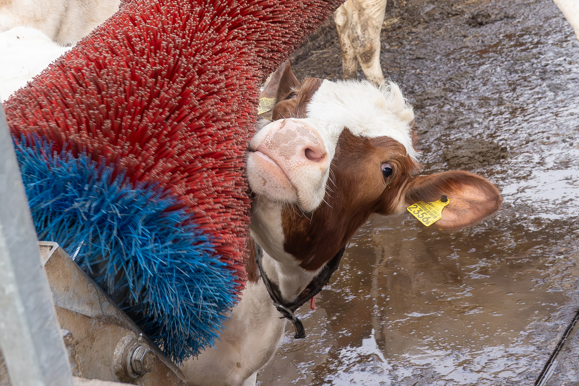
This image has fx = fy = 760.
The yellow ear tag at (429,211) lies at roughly 49.9 in from the camera.
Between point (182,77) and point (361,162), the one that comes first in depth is point (182,77).
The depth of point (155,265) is 32.5 in.
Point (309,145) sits 38.8 in from the camera.
